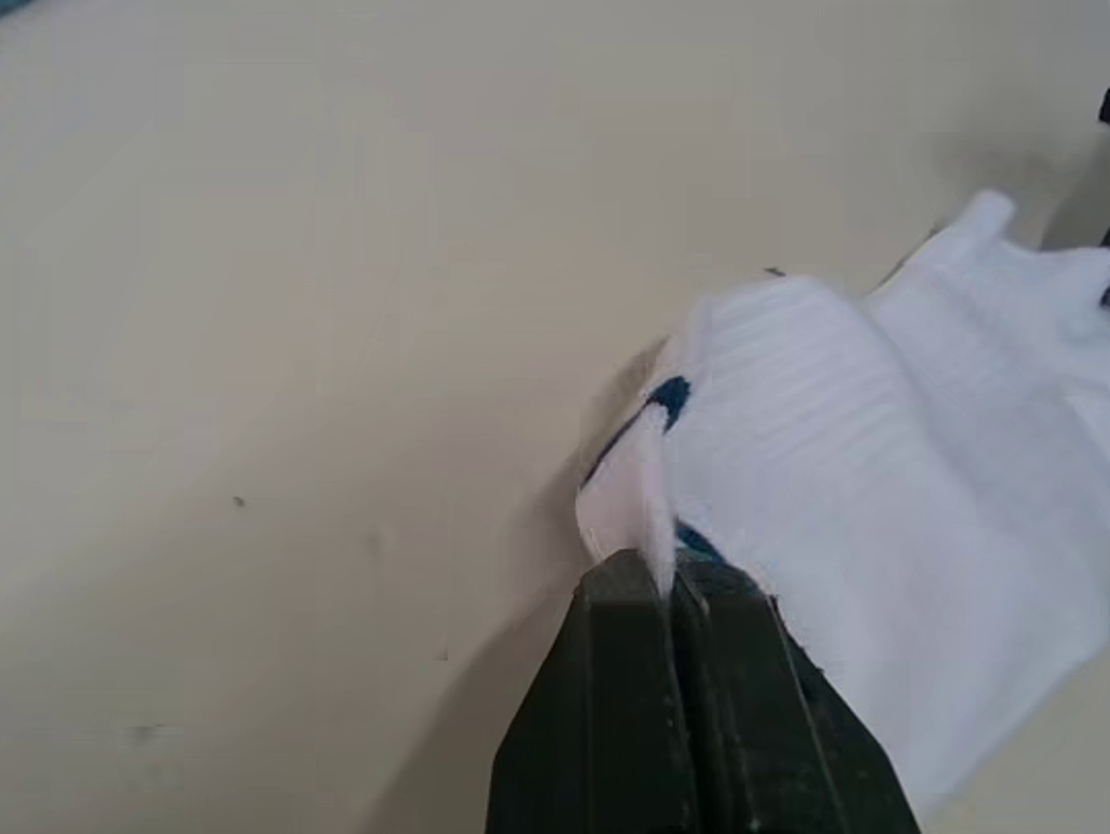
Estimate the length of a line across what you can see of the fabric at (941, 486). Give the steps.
Physical span ≈ 8.6 cm
Endpoints: (739, 290), (1103, 643)
Span in pixels = √((1103 − 739)² + (643 − 290)²) = 507 px
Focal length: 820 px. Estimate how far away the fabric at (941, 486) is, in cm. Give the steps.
Distance from the camera = focal length × physical span ÷ span in pixels = 820 × 8.6 ÷ 507 = 13.9 cm
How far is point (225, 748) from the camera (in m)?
0.08
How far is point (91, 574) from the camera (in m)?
0.09
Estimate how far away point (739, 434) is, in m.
0.13
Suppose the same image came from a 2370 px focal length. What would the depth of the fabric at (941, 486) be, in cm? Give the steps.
Distance from the camera = focal length × physical span ÷ span in pixels = 2370 × 8.6 ÷ 507 = 40.2 cm
